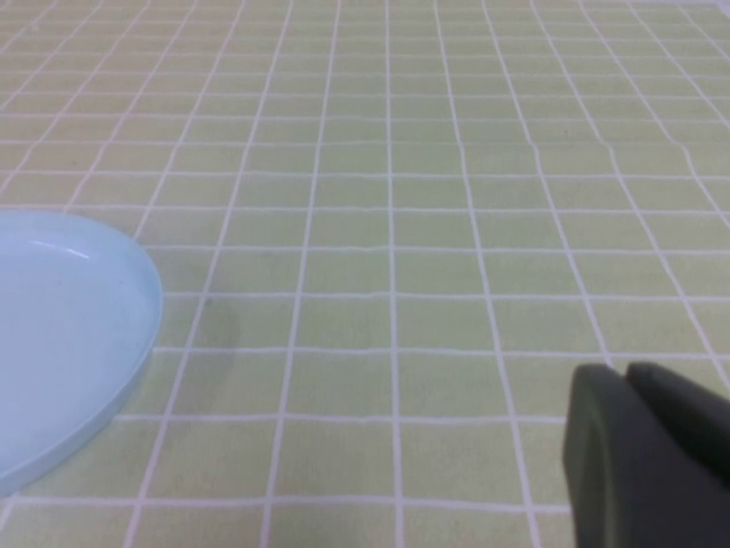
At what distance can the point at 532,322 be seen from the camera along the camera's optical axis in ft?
1.099

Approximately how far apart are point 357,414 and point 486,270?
0.385 ft

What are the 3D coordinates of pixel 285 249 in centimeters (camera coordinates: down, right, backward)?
(-2.2, -4.2, -37.8)

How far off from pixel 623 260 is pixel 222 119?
28.5cm

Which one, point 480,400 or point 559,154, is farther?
point 559,154

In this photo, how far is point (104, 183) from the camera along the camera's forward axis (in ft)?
1.402

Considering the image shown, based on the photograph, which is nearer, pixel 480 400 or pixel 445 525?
pixel 445 525

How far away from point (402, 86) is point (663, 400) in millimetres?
460

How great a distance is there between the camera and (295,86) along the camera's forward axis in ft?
1.729

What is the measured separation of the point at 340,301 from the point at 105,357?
112 mm

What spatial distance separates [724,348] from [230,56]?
429 mm

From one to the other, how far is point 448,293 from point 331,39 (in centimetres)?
33.3

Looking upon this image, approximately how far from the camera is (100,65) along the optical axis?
556 mm

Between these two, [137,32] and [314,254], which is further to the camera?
[137,32]

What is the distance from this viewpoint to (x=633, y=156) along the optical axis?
44.9cm

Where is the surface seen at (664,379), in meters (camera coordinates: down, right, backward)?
(0.014, 0.047, -0.108)

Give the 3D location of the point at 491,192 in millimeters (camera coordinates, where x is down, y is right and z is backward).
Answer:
(-59, 78, -419)

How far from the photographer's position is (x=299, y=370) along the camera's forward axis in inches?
12.27

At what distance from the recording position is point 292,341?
0.325 metres

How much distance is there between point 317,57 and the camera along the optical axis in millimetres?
566

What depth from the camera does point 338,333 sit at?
0.329 m

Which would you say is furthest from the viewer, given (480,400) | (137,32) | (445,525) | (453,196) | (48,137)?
(137,32)

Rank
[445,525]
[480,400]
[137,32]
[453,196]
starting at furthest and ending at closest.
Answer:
[137,32], [453,196], [480,400], [445,525]
